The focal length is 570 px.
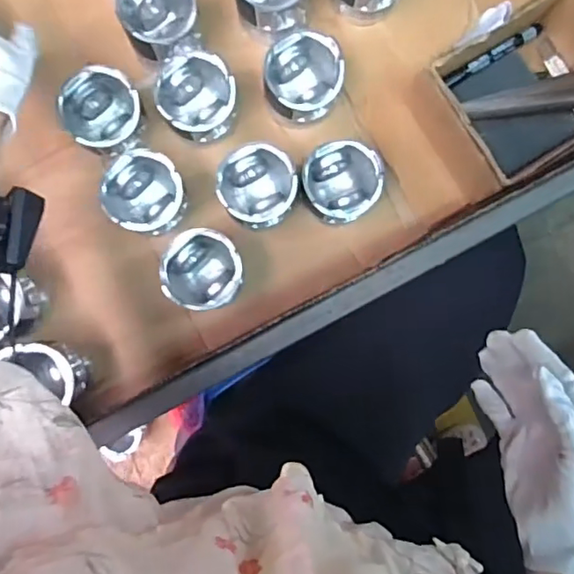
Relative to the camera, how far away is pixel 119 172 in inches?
23.08

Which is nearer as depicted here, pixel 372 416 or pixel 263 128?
pixel 372 416

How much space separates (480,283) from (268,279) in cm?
24.0

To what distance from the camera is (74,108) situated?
59.6cm

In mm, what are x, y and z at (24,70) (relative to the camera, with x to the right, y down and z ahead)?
(-230, -189, 496)

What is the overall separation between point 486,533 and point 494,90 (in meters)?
0.46

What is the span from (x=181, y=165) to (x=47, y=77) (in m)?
0.20

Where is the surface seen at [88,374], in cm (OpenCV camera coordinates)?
(-21.6, 9.5, 61.6)

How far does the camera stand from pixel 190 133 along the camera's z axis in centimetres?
60.1

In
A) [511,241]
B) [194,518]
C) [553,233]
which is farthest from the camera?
[553,233]

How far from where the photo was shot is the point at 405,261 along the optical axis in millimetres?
479

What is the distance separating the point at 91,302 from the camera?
25.88 inches

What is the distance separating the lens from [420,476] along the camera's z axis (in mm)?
655

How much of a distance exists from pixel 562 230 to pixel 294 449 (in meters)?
0.82

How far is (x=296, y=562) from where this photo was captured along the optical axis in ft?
0.74

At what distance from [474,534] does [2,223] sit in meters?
0.49

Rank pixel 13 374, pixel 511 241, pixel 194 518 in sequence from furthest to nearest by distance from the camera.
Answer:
1. pixel 511 241
2. pixel 13 374
3. pixel 194 518

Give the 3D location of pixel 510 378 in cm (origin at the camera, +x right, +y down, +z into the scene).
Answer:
(17.9, 7.3, 45.6)

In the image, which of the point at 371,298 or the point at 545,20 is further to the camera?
the point at 545,20

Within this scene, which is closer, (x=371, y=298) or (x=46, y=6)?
(x=371, y=298)

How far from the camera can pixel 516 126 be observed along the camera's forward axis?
63.6 cm

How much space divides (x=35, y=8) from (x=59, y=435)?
573mm

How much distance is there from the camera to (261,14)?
0.61m
